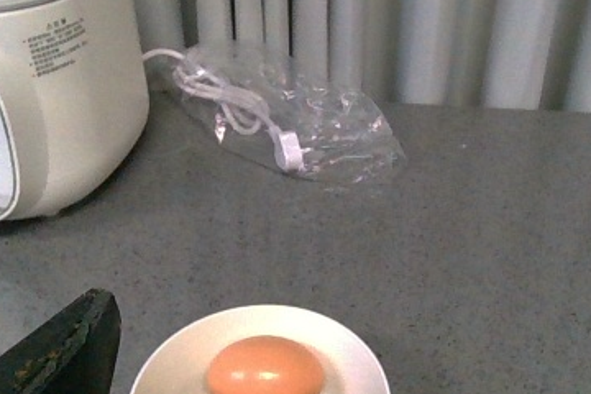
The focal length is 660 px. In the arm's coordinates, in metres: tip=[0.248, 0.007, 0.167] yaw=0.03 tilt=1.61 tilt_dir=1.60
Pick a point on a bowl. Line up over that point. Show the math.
Bowl: at (146, 381)
Where the gripper would land: below the picture
Offset right in the picture ~ -0.092 m
Offset up in the picture ~ 0.143 m
Picture right, in the arm's axes = (cos(yaw), sin(yaw)) = (cos(0.03), sin(0.03)) = (1.000, 0.030)
Picture up, in the arm's axes = (-sin(yaw), cos(yaw)) = (-0.030, 1.000)
Move = offset right * picture right + offset up * picture up = -0.092 * (1.000, 0.030) + 0.143 * (-0.030, 1.000) = (-0.096, 0.140) m
Target = tip + move = (0.248, 0.007) + (-0.096, 0.140) = (0.152, 0.147) m
Length of the move = sqrt((-0.096)**2 + 0.140**2) = 0.170 m
Already lined up (within 0.02 m)? 0.170 >= 0.02, so no
